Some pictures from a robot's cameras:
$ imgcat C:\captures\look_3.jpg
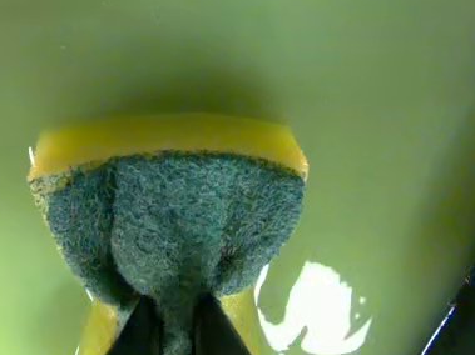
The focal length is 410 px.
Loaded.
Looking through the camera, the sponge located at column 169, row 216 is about 82 mm away.
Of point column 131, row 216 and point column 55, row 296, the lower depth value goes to point column 131, row 216.
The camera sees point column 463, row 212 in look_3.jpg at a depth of 112 mm.
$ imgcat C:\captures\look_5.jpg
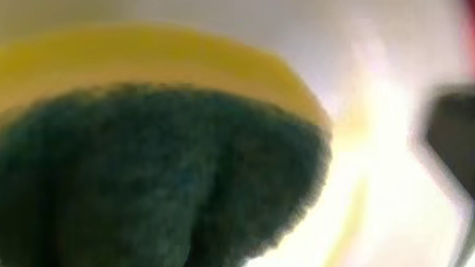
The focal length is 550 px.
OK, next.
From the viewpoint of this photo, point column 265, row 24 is 117 mm away.
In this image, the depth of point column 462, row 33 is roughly 146 mm.
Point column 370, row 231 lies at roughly 159 mm from the camera.
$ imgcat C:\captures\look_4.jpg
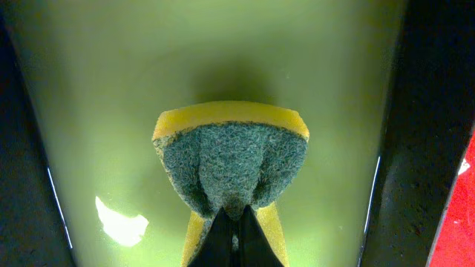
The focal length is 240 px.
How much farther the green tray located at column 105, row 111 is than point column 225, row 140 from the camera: 32 mm.
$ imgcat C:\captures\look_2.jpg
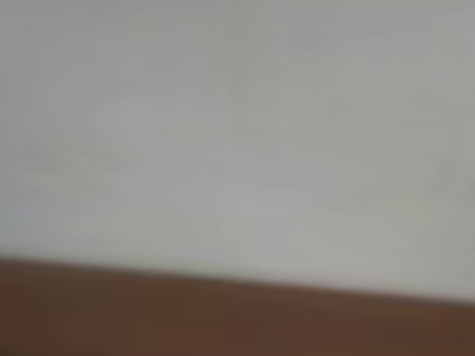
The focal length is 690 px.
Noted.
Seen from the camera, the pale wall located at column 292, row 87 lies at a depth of 656 mm.
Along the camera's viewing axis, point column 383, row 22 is 611 mm out.
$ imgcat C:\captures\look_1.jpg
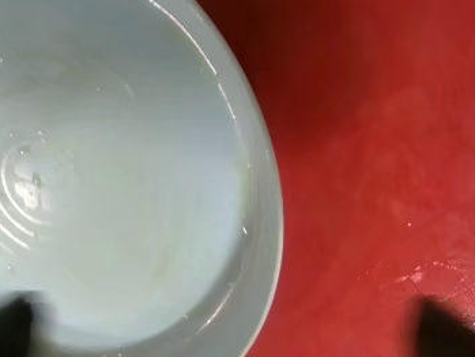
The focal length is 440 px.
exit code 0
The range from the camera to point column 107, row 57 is 134 mm.
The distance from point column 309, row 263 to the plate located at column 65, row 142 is 94 mm.
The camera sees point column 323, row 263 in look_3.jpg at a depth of 113 mm.
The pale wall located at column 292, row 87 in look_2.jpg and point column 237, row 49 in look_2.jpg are 62 mm apart.
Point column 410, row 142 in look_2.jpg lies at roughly 646 mm from the camera.
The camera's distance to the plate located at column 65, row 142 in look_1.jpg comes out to 152 mm.
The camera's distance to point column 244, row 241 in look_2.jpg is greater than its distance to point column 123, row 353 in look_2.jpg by 116 mm.
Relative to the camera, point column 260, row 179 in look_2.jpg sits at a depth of 701 mm.
